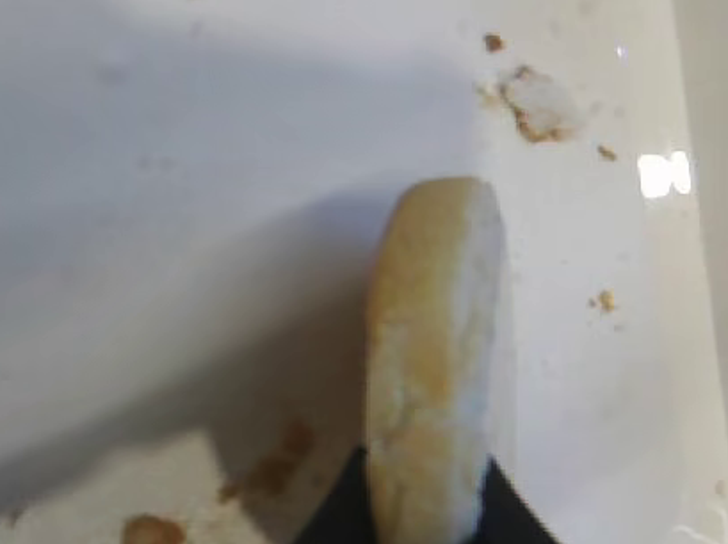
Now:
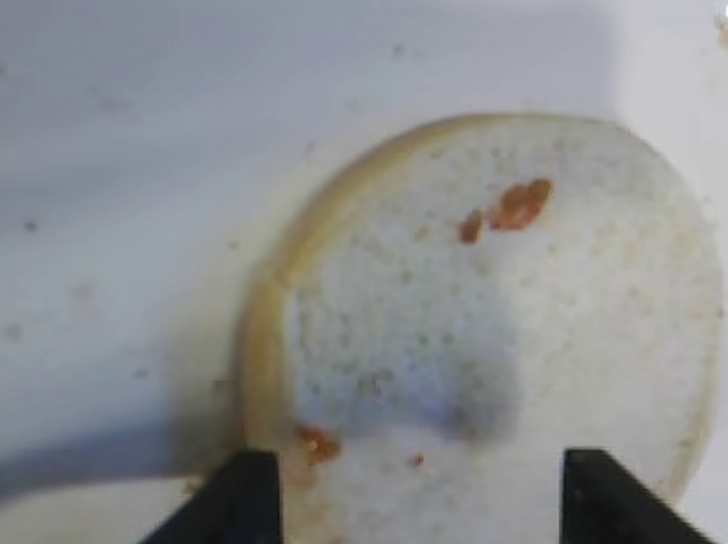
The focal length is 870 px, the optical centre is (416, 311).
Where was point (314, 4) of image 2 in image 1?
[38, 133]
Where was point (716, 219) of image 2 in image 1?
[520, 271]
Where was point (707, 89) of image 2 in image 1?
[481, 151]
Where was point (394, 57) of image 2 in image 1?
[138, 171]
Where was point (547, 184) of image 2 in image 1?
moved
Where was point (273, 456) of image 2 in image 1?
on the gripper
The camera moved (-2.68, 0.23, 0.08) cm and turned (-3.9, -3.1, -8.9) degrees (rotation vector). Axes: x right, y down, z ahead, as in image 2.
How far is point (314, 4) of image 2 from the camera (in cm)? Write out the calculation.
Same point in image 1: (38, 133)
Lens distortion: small
With the camera's turn undone = (38, 133) rotated by (3.9, 3.1, 8.9) degrees = (122, 22)
Disparity in x = 122 - 314 = -192 px
Pixels from centre = 122 - 416 = -294 px
Depth = (focal length × move right - pixels from centre × move ahead) / disparity = (870 × (-2.68) - (-294) × 0.08) / (-192) = (-2331.6 - (-23.52)) / (-192) = -2308.08 / (-192) = 12.0 cm
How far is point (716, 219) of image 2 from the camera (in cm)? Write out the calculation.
Same point in image 1: (520, 271)
Lens distortion: small
With the camera's turn undone = (520, 271) rotated by (3.9, 3.1, 8.9) degrees = (578, 232)
Disparity in x = 578 - 716 = -138 px
Pixels from centre = 578 - 416 = 162 px
Depth = (focal length × move right - pixels from centre × move ahead) / disparity = (870 × (-2.68) - 162 × 0.08) / (-138) = (-2331.6 - 12.96) / (-138) = -2344.56 / (-138) = 17.0 cm
